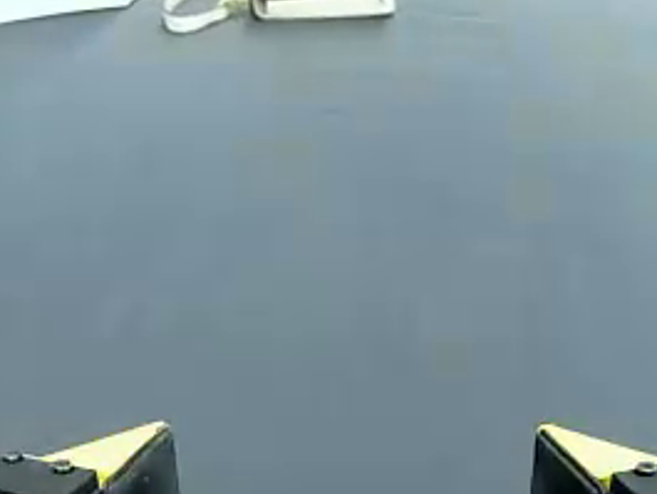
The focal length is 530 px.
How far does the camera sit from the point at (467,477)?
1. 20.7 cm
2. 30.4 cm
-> 1
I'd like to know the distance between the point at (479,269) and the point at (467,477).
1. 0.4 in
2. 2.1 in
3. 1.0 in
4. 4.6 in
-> 4
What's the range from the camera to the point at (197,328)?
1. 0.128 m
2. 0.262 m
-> 2
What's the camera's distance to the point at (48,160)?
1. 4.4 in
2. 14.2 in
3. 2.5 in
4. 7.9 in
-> 2
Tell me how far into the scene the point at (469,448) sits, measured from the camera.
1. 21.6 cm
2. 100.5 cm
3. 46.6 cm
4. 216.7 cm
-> 1
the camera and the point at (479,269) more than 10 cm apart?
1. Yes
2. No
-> 1
